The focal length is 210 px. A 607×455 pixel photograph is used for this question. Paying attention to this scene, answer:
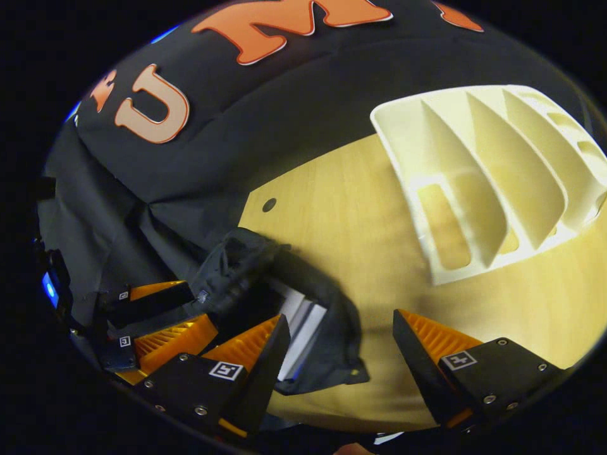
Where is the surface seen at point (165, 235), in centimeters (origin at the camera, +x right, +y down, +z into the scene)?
(-52.9, 2.9, 63.8)

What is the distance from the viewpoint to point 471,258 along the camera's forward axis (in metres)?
0.217

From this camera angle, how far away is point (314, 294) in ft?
0.973

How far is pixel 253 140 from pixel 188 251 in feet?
1.634

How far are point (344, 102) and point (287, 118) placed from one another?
148mm

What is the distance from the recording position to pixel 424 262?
0.265 metres

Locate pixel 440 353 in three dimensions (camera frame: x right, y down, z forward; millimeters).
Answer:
(65, 72, 63)

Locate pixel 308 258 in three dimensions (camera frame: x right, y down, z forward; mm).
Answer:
(10, 73, 408)

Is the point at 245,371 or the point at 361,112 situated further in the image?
the point at 361,112

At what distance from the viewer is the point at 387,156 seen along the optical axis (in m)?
0.429

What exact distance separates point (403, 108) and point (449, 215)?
0.678ft

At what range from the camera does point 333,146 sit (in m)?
0.530

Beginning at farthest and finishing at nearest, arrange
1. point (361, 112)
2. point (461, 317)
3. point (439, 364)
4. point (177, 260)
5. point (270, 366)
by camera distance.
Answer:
point (177, 260)
point (361, 112)
point (461, 317)
point (270, 366)
point (439, 364)

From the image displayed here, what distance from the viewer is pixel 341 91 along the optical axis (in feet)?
1.164

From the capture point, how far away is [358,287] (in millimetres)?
311

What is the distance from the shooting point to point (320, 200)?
0.483 m

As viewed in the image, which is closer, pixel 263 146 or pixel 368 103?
pixel 368 103

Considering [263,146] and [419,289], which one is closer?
[419,289]

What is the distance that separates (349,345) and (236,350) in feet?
0.737

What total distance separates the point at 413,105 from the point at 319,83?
0.245 m

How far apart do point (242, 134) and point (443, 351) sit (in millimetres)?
593

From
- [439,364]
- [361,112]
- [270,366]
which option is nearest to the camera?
[439,364]

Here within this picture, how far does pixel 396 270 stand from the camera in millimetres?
287
